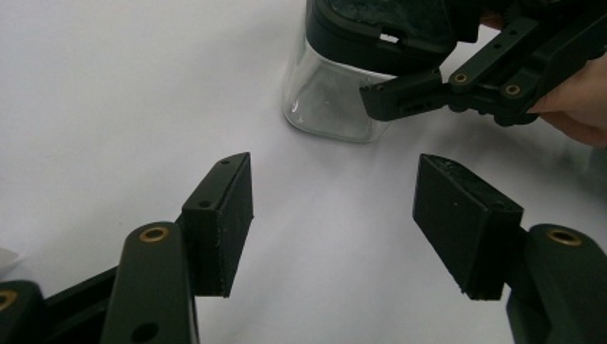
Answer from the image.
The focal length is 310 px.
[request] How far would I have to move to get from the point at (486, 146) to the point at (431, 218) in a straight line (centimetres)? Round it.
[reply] About 18 centimetres.
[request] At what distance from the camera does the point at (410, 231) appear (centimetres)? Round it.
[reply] About 19 centimetres.
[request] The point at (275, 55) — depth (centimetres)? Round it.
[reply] About 24 centimetres.
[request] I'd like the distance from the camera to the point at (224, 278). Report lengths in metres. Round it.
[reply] About 0.08 metres.
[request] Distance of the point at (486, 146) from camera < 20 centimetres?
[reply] No.
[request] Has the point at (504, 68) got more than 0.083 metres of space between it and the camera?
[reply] Yes.
